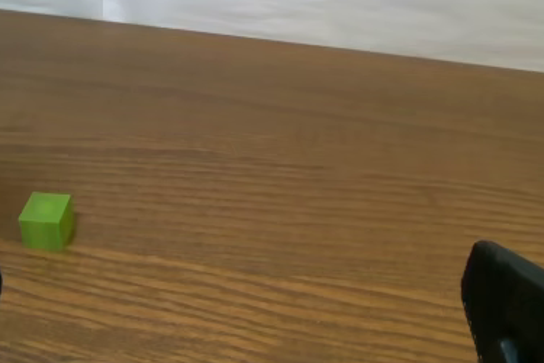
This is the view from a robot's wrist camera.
> Camera distance of the green cube at (47, 219)? Give it in centimeters.
30.7 cm.
> Give your best guess for how wide the green cube at (47, 219) is. Give it in centimeters.
About 3.3 cm.
